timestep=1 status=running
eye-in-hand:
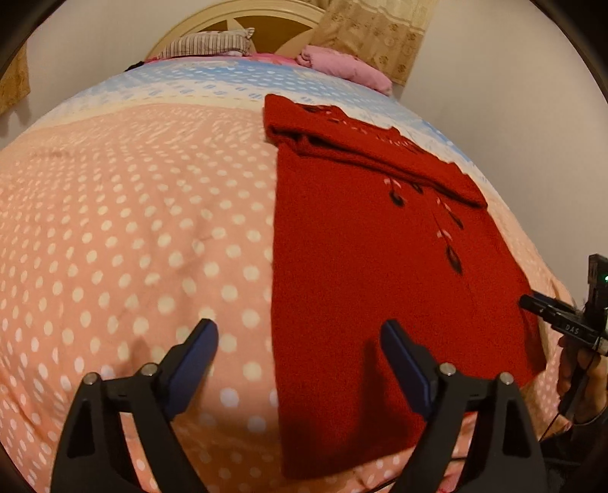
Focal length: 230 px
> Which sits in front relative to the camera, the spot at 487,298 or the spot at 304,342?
the spot at 304,342
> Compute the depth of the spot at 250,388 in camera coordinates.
3.9 in
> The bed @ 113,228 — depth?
5.1 in
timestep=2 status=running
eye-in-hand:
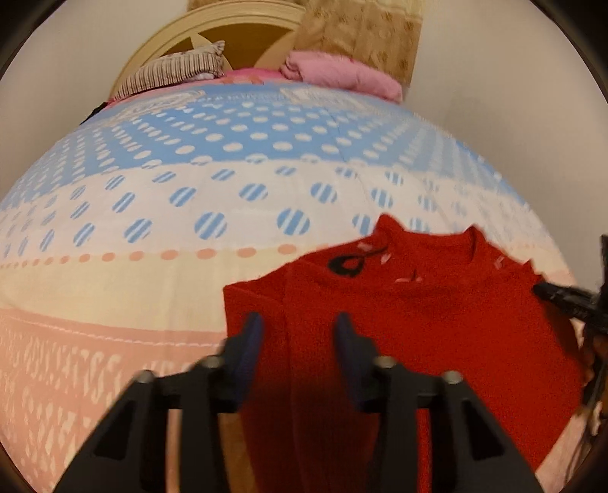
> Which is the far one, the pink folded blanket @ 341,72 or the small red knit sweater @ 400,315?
the pink folded blanket
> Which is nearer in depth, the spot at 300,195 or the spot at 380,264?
the spot at 380,264
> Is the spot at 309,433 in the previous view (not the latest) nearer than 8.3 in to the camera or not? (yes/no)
yes
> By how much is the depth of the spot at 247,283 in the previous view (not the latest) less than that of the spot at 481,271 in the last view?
2.1 in
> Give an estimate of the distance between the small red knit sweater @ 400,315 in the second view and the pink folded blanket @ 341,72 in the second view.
42.2 in
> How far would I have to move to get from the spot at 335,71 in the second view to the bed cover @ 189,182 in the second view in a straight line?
37.7 in
